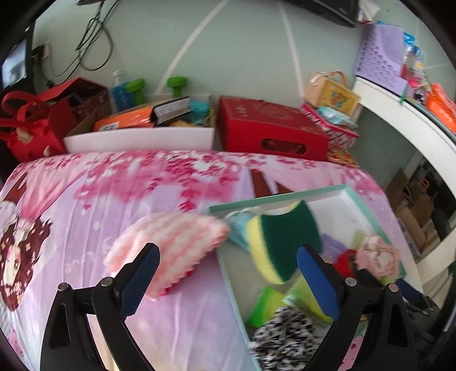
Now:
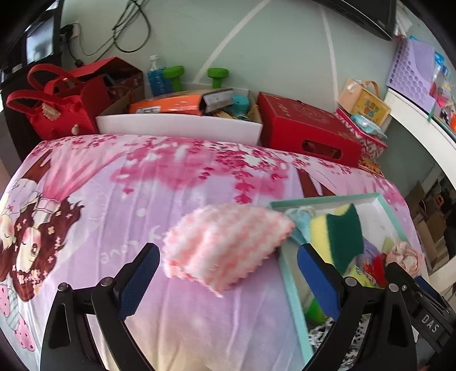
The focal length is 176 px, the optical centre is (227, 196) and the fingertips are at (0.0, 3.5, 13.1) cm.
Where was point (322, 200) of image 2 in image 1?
[273, 199]
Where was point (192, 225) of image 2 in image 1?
[126, 234]
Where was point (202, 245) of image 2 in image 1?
[131, 252]
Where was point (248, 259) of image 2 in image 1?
[176, 265]
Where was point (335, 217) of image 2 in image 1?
[272, 217]
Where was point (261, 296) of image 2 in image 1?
[201, 301]
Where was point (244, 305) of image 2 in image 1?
[184, 309]
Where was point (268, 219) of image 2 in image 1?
[199, 224]
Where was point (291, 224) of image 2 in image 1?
[224, 228]
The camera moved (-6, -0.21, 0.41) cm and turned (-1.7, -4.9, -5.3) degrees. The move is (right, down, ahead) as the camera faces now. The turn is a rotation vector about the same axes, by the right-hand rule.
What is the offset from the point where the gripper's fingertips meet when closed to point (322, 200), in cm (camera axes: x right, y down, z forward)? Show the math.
In image 1: (273, 199)
Lens distortion: too large to triangulate
Estimated depth: about 24.4 cm
Right of the camera: about 14.8 cm
Down from the camera: about 0.6 cm
Offset = (right, down, depth) - fingertips = (14.8, 0.6, 24.4) - (0.0, 3.5, 13.1) = (14.8, -2.9, 11.3) cm
If I closed now, would that point be between the fingertips? no
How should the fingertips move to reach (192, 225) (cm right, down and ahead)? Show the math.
In image 1: (126, 234)
Lens distortion: too large to triangulate
Estimated depth: about 16.2 cm
Right of the camera = (x - centre x) * depth / focal length = (192 - 227) * 16.2 / 176 = -3.2 cm
Down from the camera = (y - centre y) * depth / focal length = (225 - 196) * 16.2 / 176 = 2.7 cm
Offset = (right, down, depth) - fingertips = (-3.2, 2.7, 16.2) - (0.0, 3.5, 13.1) = (-3.2, -0.8, 3.1) cm
If I closed now, would that point be between the fingertips? no
